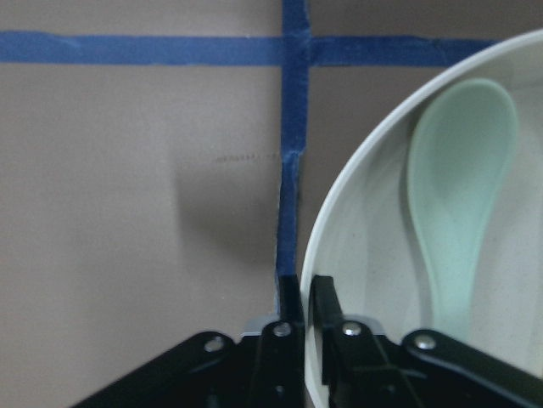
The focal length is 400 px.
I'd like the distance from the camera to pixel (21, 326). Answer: 7.0 inches
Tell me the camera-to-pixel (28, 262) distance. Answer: 6.6 inches
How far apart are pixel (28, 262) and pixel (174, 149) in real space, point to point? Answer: 3.2 inches
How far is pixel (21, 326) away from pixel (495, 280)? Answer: 8.4 inches
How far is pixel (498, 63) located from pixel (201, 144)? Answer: 4.5 inches
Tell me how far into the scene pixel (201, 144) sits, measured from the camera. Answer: 6.1 inches
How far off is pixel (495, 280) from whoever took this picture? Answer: 6.9 inches
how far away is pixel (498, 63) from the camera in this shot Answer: 5.7 inches
